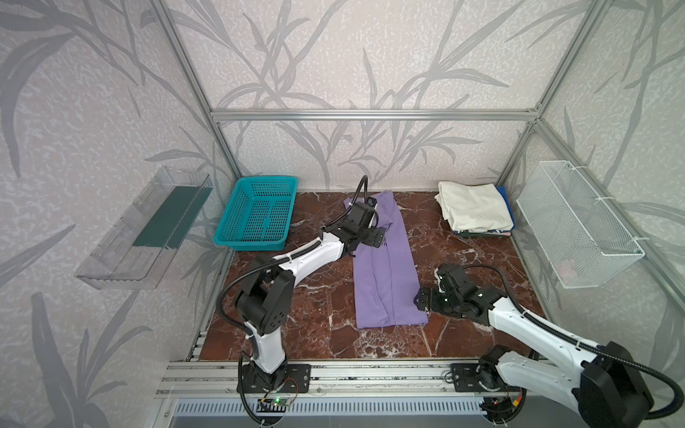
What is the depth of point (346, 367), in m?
0.784
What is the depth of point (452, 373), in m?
0.754
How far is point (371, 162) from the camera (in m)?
1.167
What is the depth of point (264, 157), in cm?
114.3
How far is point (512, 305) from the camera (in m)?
0.559
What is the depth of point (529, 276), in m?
1.012
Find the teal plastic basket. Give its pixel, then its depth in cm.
(258, 216), 114.3 cm
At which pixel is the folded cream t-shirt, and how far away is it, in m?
(480, 207), 1.061 m
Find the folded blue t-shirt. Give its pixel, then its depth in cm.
(502, 189), 120.3 cm
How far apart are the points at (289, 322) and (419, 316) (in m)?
0.425
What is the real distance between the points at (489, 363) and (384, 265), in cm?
44.4
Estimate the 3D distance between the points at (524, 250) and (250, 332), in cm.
105.9
